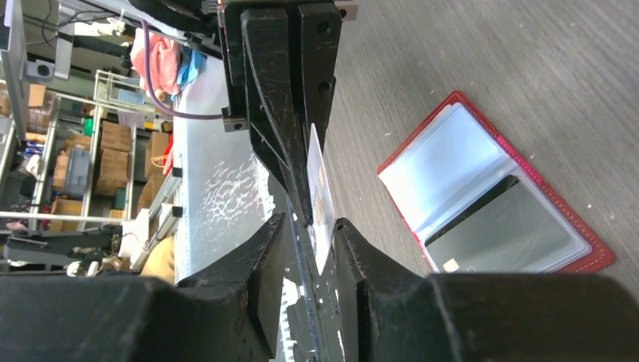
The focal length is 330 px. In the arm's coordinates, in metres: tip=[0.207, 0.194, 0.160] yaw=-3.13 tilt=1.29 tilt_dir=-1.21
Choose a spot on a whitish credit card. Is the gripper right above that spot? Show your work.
Whitish credit card: at (316, 160)
Going straight down, the gripper lands at: (460, 241)
Gap right in the picture ≈ -0.007 m
Gap up in the picture ≈ 0.035 m
Picture right, in the arm's axes = (cos(yaw), sin(yaw)) = (cos(-3.13), sin(-3.13)) = (-1.000, -0.012)
Picture up, in the arm's axes = (-sin(yaw), cos(yaw)) = (0.012, -1.000)
Move = gap right × picture right + gap up × picture up = -0.007 × (-1.000, -0.012) + 0.035 × (0.012, -1.000) = (0.007, -0.035) m
Target = tip + move = (0.207, 0.194) + (0.007, -0.035) = (0.214, 0.159) m
Length of the move = √(0.007² + (-0.035)²) = 0.036 m
Lined up (within 0.02 m)? 0.036 ≥ 0.02, so no
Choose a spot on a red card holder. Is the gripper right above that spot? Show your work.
Red card holder: at (591, 263)
Going straight down, the gripper lands at: (460, 241)
Gap right in the picture ≈ 0.073 m
Gap up in the picture ≈ -0.017 m
Picture right, in the arm's axes = (cos(yaw), sin(yaw)) = (cos(-3.13), sin(-3.13)) = (-1.000, -0.012)
Picture up, in the arm's axes = (-sin(yaw), cos(yaw)) = (0.012, -1.000)
Move = gap right × picture right + gap up × picture up = 0.073 × (-1.000, -0.012) + (-0.017) × (0.012, -1.000) = (-0.073, 0.016) m
Target = tip + move = (0.207, 0.194) + (-0.073, 0.016) = (0.134, 0.210) m
Length of the move = √((-0.073)² + 0.016²) = 0.075 m
Lined up (within 0.02 m)? 0.075 ≥ 0.02, so no
